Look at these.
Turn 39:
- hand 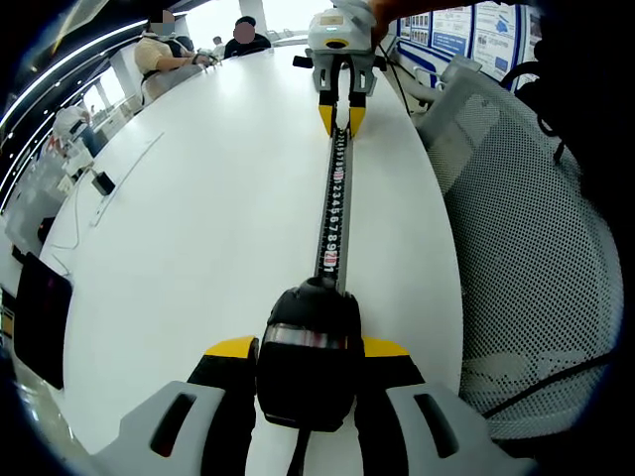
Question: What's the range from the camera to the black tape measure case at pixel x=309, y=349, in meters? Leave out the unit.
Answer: 0.074

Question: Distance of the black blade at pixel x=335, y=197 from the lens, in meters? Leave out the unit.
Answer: 0.222

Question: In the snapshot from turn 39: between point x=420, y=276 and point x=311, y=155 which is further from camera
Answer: point x=311, y=155

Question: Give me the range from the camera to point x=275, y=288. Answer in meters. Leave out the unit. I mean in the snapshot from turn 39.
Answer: 0.182

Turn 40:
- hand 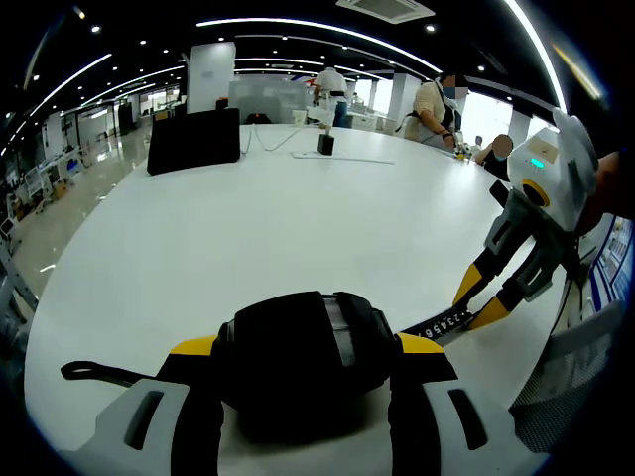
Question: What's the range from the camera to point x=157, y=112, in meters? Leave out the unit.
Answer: 3.518

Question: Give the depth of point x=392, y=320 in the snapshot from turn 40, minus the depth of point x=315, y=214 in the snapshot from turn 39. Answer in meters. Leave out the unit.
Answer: -0.045

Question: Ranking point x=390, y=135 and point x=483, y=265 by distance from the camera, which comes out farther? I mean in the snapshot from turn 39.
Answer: point x=390, y=135

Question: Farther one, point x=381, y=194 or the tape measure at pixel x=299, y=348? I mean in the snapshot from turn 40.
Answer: point x=381, y=194

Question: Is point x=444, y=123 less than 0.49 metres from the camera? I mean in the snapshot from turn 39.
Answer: Yes.

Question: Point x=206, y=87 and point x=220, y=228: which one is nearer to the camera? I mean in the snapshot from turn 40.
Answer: point x=220, y=228

